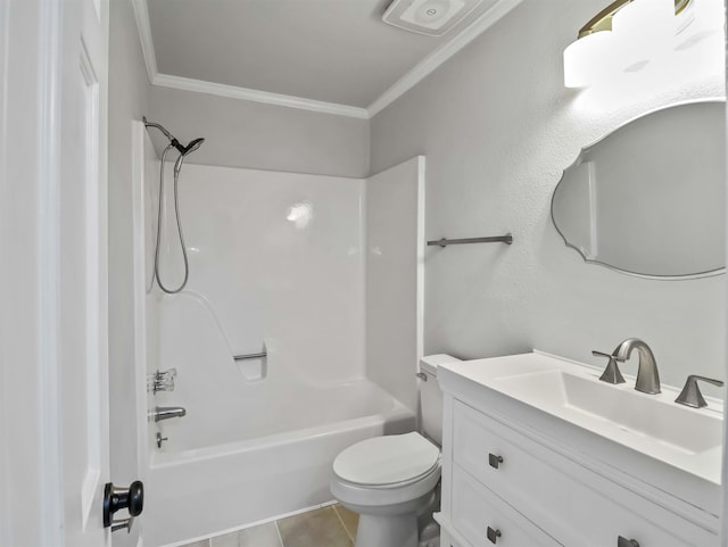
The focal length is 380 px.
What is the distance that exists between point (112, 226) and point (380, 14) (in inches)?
58.7

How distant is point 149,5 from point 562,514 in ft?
8.15

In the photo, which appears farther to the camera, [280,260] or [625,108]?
[280,260]

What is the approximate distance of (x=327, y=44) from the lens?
2.05 metres

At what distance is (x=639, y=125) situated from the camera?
119 centimetres

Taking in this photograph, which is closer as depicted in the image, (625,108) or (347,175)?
(625,108)

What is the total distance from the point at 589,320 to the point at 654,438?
1.38ft

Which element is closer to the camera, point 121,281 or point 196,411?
point 121,281

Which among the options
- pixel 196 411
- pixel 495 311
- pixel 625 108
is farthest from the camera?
pixel 196 411

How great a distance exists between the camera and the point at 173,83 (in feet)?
7.99

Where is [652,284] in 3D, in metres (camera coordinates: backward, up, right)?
(-1.17, -0.04, 0.89)

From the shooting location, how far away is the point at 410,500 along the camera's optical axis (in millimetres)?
1582

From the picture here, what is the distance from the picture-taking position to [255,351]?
105 inches

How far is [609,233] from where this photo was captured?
4.24 feet

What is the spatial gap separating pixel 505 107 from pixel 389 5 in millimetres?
693

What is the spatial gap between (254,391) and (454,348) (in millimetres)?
1411

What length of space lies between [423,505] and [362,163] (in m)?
2.34

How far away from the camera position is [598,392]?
119 cm

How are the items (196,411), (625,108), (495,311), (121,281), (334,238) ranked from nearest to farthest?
(625,108)
(121,281)
(495,311)
(196,411)
(334,238)

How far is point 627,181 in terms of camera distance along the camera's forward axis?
4.06 ft

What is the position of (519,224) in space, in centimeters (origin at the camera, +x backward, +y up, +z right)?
(-162, 21, 67)

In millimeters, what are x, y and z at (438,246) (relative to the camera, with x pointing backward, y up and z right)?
(-2137, 154, 422)

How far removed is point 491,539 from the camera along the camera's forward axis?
1.11 m
